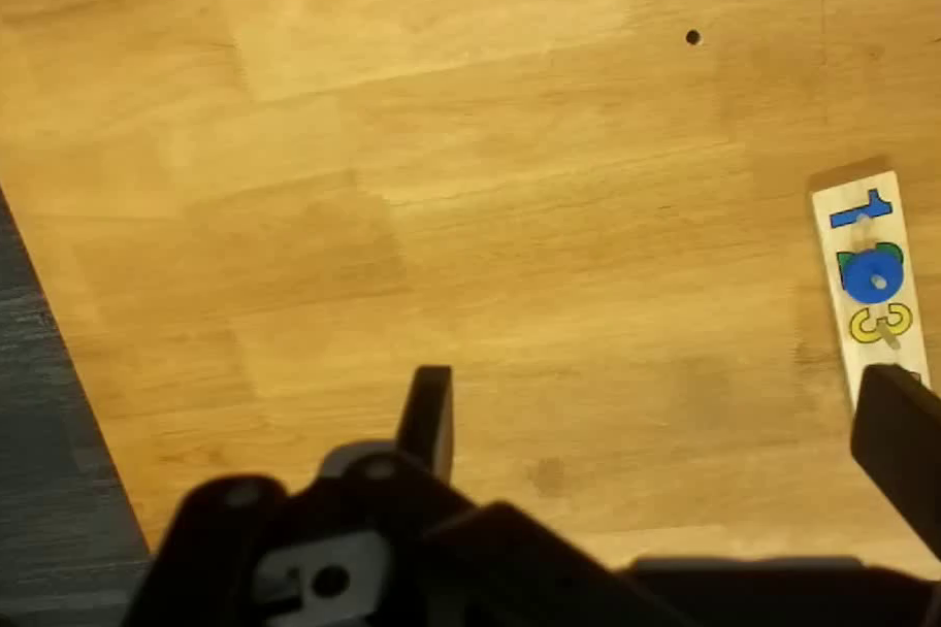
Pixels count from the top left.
Q: Tell me the distance from the viewpoint to the blue disc @ column 873, row 268. Use a full sentence.
A: Seen from the camera, the blue disc @ column 873, row 268 lies at a depth of 52 cm.
Q: Would a 10 cm slot accommodate the blue disc @ column 873, row 268 widthwise?
A: yes
